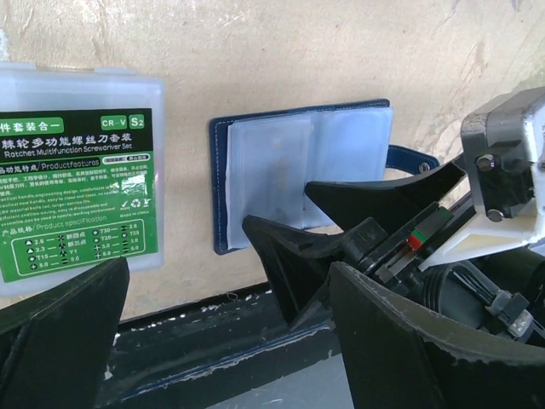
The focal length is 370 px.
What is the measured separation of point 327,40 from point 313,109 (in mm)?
48

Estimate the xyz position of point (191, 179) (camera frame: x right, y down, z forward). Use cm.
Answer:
(-5.5, -1.7, 24.3)

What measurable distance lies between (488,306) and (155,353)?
0.228 metres

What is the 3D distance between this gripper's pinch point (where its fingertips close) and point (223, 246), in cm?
12.7

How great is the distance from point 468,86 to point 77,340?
1.280 ft

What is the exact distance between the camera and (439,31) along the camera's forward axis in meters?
0.315

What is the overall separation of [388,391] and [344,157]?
0.217m

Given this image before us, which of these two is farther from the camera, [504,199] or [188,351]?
[188,351]

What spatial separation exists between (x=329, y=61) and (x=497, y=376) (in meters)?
0.249

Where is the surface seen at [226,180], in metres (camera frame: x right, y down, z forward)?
(-0.032, -0.017, 0.250)

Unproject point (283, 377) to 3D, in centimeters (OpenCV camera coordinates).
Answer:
(1.0, 17.7, 37.2)

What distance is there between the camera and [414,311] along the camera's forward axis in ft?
0.315

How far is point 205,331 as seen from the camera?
298mm

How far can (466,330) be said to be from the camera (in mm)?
85

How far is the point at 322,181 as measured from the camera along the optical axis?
0.279m

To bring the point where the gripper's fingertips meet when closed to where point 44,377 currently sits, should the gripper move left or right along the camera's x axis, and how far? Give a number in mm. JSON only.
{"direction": "left", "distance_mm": 36}

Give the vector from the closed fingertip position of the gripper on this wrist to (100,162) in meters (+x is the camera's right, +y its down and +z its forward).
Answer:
(-0.063, -0.046, 0.021)

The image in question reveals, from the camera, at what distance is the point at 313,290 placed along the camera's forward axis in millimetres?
217

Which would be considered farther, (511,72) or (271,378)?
(511,72)

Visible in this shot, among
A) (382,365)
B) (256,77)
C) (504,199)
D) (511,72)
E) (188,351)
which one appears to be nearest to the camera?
(382,365)

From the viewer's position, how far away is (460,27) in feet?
1.072

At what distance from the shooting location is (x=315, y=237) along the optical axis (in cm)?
20.9

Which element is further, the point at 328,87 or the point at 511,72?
the point at 511,72

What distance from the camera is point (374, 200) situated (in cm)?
24.7

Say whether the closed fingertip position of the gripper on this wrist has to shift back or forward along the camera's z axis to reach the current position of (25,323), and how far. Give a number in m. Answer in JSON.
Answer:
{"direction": "back", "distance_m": 0.071}

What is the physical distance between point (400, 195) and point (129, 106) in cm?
16.3

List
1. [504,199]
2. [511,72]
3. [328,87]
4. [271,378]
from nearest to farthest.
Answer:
[504,199] → [328,87] → [271,378] → [511,72]
